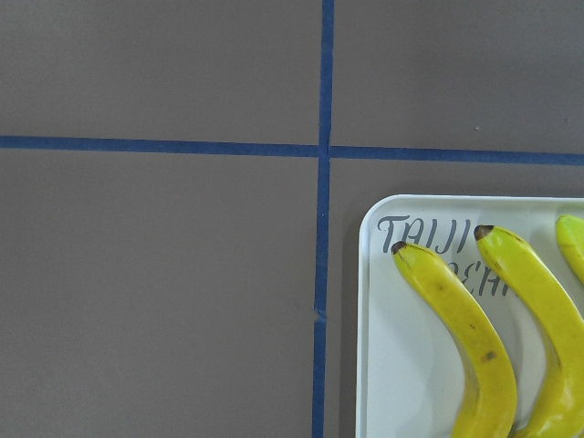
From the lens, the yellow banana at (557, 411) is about 12.6 inches away.
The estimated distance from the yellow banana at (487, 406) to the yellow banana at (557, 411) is 2.1 inches.
